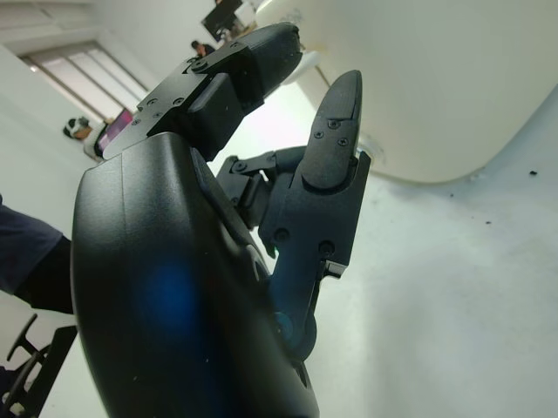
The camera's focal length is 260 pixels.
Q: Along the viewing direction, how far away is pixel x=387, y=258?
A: approximately 18.6 centimetres
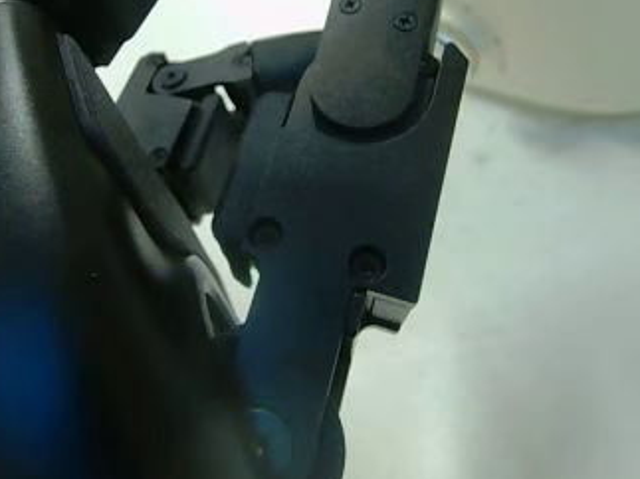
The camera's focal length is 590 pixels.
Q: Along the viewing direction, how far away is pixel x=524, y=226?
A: approximately 20.6 centimetres
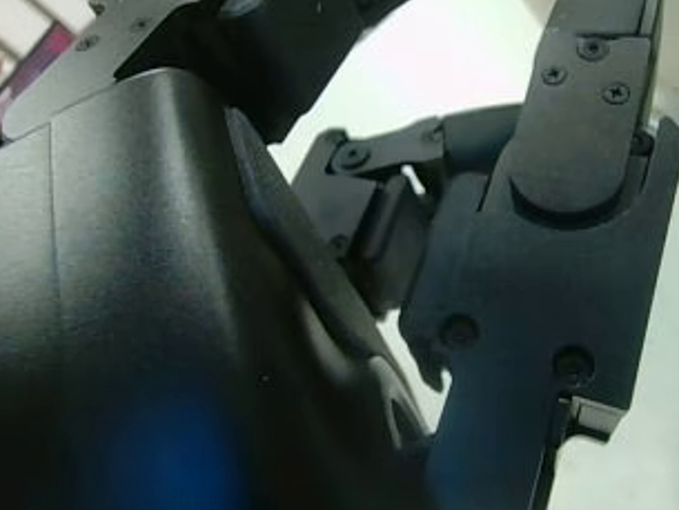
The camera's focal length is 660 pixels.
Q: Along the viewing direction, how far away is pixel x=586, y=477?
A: approximately 19.5 centimetres
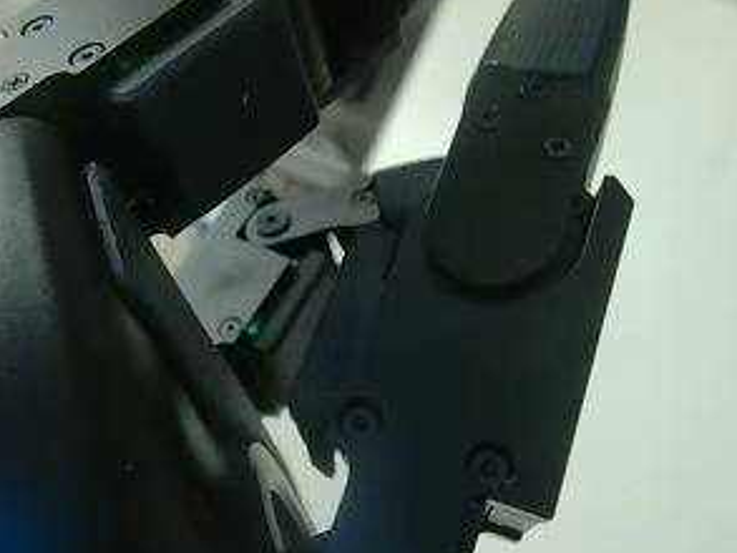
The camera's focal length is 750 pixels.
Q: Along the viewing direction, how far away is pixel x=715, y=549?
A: approximately 22.8 centimetres
